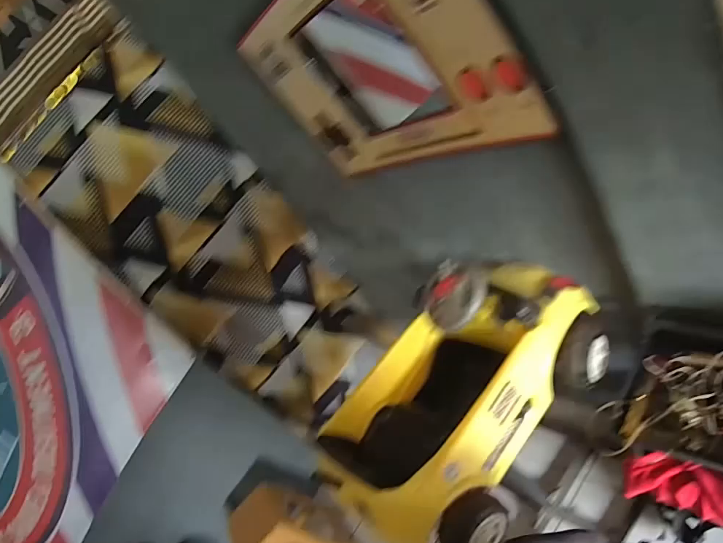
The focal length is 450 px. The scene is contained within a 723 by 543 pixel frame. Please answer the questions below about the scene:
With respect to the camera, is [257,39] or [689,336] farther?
[257,39]

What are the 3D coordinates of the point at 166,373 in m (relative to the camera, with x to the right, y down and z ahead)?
(-0.752, 0.359, 1.556)

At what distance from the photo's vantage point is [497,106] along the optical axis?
716 mm

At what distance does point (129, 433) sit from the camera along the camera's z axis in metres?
1.480

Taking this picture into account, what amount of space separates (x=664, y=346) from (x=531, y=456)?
726mm

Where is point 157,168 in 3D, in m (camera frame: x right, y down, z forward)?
(-0.791, -0.405, 1.562)

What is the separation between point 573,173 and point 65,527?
2.056 m

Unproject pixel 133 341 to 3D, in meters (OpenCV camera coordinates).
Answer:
(-0.880, 0.237, 1.536)

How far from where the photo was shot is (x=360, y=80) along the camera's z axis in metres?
2.047

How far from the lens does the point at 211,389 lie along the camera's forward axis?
5.193 feet

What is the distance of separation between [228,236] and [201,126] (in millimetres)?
454

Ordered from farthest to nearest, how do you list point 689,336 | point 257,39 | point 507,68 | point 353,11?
1. point 353,11
2. point 257,39
3. point 689,336
4. point 507,68

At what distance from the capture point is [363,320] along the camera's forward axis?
2102 millimetres

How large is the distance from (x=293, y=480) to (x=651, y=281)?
1.608 m

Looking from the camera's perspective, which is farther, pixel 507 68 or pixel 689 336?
pixel 689 336

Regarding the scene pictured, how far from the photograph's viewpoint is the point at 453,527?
0.701 meters

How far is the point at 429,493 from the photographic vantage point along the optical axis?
2.225ft

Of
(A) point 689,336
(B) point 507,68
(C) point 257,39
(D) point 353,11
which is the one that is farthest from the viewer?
(D) point 353,11

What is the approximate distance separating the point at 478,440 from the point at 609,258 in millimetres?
448

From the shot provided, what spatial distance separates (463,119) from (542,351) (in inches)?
18.46

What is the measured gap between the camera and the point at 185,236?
1.689 meters

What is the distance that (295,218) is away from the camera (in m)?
1.851
